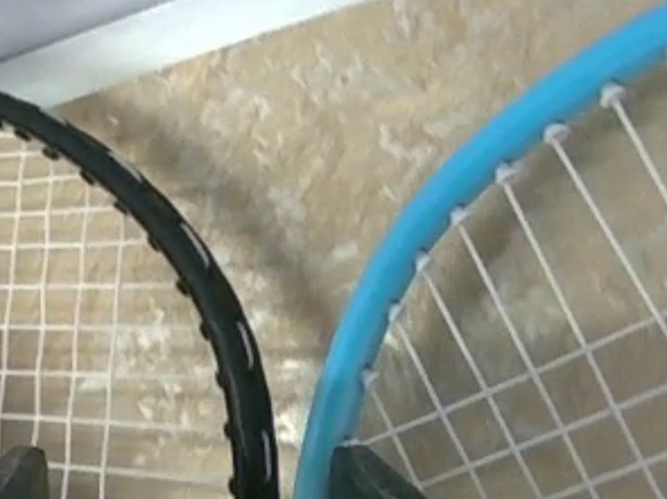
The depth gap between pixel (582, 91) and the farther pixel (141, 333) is 4.0 cm.
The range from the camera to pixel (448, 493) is 16.4 cm.
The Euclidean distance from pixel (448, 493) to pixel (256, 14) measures 9.5 cm.
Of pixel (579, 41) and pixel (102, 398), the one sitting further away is pixel (102, 398).
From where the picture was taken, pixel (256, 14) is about 19.0 cm away.
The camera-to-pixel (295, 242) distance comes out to 18.1 cm.
